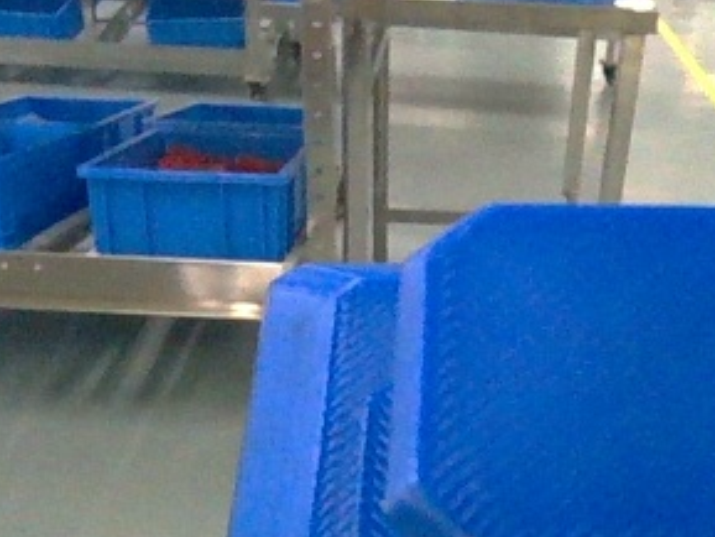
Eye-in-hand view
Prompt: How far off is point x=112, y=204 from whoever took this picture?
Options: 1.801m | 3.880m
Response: 1.801m

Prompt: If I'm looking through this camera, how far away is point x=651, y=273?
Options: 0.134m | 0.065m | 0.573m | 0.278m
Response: 0.065m

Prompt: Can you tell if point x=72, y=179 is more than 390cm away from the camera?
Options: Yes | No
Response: No

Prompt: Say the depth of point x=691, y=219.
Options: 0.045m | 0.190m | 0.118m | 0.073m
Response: 0.073m

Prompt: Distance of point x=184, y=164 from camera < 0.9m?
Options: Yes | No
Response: No

